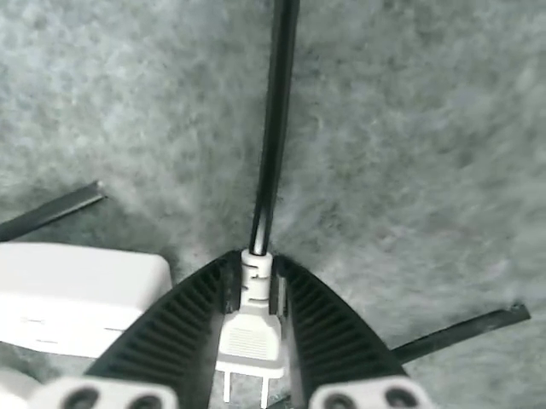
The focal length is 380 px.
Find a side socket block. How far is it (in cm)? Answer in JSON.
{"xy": [77, 295], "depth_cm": 9.6}
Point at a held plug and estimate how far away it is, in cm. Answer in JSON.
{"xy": [249, 336], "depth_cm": 11.6}
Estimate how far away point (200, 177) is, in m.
0.107
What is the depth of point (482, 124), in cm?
9.9
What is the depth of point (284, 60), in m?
0.091
